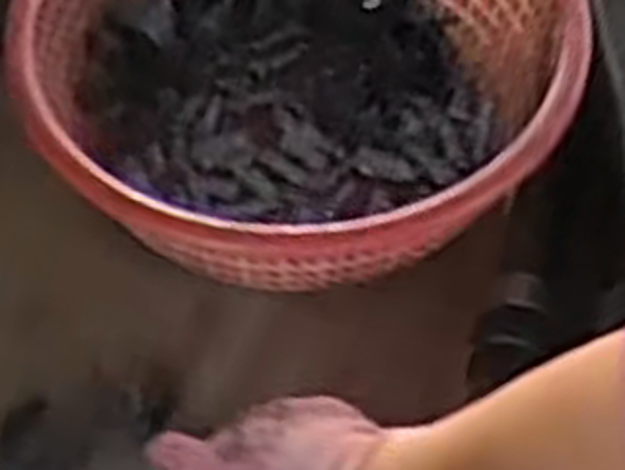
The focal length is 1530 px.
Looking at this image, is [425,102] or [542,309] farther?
[425,102]

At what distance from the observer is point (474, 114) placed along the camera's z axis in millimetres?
877

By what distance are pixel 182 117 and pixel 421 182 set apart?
0.463ft

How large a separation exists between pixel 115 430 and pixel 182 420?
0.047 m

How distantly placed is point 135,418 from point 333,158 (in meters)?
0.194

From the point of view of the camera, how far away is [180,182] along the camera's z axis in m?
0.864

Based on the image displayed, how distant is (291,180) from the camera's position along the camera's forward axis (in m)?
0.865

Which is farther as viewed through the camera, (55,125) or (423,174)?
(423,174)

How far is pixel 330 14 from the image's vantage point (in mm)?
902

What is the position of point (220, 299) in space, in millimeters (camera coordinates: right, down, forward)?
(-49, 34, 814)

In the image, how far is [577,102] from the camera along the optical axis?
0.800 metres

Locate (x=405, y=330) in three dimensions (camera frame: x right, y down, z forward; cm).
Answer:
(4.6, 4.8, 76.6)

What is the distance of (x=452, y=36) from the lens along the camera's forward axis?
923 mm

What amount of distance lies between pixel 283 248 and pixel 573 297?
0.489 ft

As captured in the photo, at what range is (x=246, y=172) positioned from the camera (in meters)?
0.866

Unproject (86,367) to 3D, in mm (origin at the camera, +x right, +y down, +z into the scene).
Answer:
(-121, 71, 811)

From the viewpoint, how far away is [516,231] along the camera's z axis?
777mm

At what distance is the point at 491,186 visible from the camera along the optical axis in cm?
75.9

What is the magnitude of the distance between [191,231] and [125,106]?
16.1 centimetres

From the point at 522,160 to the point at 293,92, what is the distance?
7.49 inches
